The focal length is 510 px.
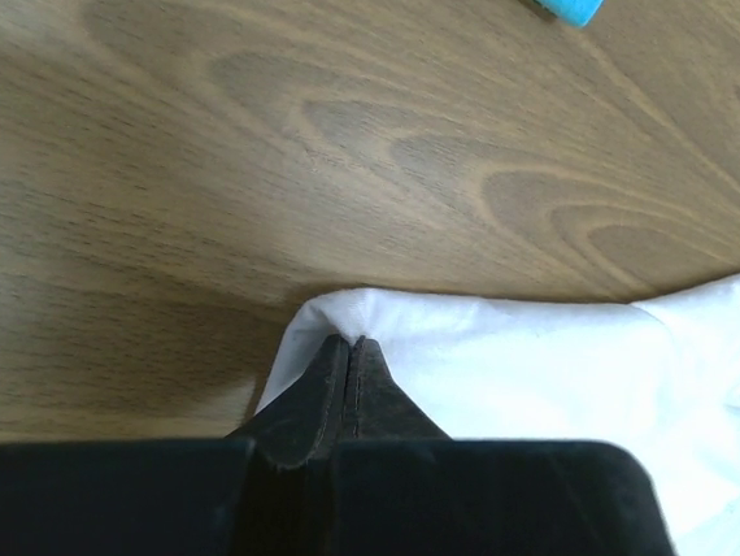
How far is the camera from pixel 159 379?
132 millimetres

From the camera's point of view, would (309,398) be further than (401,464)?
Yes

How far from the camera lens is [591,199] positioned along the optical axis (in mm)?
183

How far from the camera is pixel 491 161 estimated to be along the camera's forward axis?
6.23 inches

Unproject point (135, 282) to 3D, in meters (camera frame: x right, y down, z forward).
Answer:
(-0.056, 0.001, 0.122)

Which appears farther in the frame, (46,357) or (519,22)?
(519,22)

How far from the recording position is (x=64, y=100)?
0.345 feet

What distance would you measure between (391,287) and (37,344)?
9.3 cm

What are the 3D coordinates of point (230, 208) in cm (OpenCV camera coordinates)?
(-3.5, -1.7, 12.7)

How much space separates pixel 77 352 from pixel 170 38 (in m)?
0.076

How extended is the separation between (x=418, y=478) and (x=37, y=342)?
0.116 m

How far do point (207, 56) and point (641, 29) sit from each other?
0.143m

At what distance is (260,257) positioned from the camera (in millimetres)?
134

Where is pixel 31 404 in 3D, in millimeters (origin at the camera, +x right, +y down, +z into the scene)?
(-81, 30, 120)

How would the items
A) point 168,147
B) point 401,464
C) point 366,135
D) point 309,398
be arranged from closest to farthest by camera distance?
point 401,464 < point 309,398 < point 168,147 < point 366,135

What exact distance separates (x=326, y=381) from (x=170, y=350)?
5.0cm

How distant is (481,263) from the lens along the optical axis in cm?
16.8

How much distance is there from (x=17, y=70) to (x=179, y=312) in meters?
0.061

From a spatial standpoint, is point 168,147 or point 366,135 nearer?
point 168,147

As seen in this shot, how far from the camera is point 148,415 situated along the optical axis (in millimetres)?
133

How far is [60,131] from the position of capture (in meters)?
0.106

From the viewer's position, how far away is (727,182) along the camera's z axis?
21.8cm

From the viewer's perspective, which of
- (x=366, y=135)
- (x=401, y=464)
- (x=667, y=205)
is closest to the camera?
(x=401, y=464)
